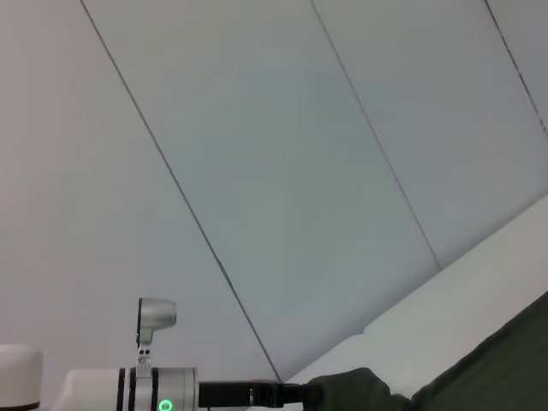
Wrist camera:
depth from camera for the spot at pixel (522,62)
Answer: ~110.3 cm
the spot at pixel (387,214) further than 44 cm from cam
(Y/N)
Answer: Y
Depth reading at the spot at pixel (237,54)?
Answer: ~89.6 cm
